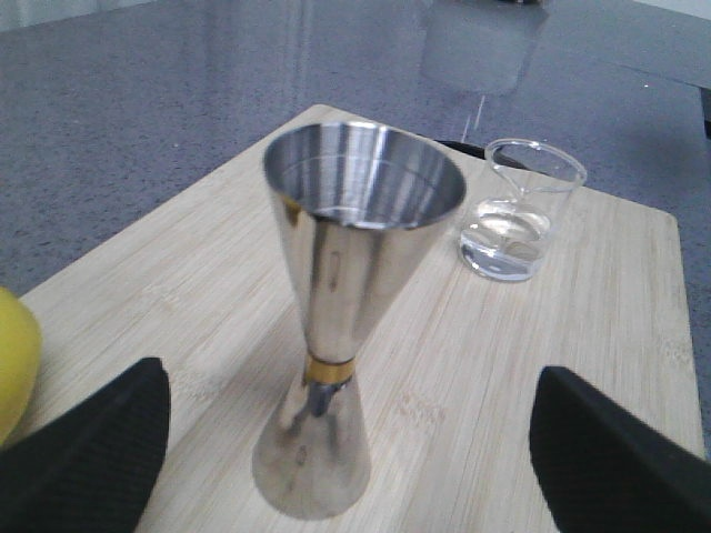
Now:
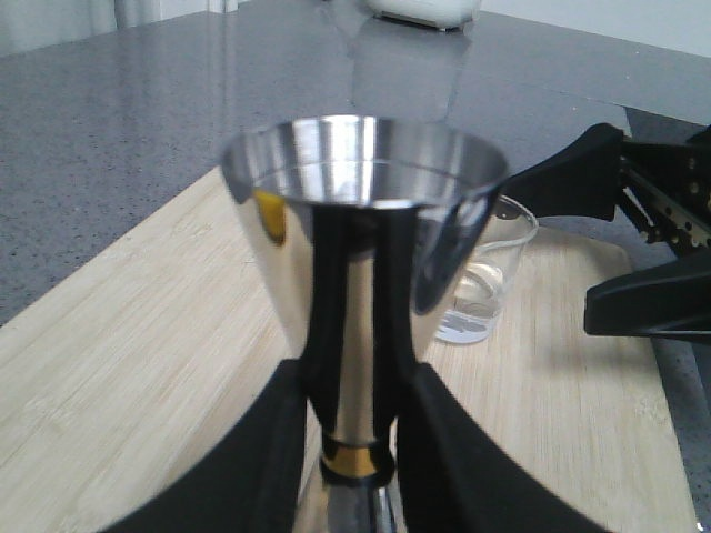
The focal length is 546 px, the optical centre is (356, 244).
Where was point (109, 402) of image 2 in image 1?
[208, 293]
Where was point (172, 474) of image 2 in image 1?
[258, 350]
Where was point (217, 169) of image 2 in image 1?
[296, 119]
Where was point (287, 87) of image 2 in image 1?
[361, 50]
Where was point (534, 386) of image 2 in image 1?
[569, 322]
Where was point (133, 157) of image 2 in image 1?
[223, 105]
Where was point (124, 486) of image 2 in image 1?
[221, 353]
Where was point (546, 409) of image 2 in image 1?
[576, 340]
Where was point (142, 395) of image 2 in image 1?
[234, 291]
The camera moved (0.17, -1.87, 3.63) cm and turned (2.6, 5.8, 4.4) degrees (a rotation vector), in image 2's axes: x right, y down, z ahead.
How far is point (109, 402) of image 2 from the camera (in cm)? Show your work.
In image 1: (208, 293)
Lens distortion: small
Without the rotation = (208, 293) rotated by (-2.6, -5.8, -4.4) degrees = (151, 334)
Shift in y = 334 - 402 = -68 px
Pixels from centre = 334 - 244 = 90 px
Depth = (focal length * move down - pixels from centre * move ahead) / shift = (546 * (-1.87) - 90 * 3.63) / (-68) = (-1021.02 - 326.7) / (-68) = -1347.72 / (-68) = 19.8 cm
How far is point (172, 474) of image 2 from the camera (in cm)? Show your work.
In image 1: (258, 350)
Lens distortion: small
Without the rotation = (258, 350) rotated by (-2.6, -5.8, -4.4) degrees = (208, 388)
Shift in y = 388 - 474 = -86 px
Pixels from centre = 388 - 244 = 144 px
Depth = (focal length * move down - pixels from centre * move ahead) / shift = (546 * (-1.87) - 144 * 3.63) / (-86) = (-1021.02 - 522.72) / (-86) = -1543.74 / (-86) = 18.0 cm
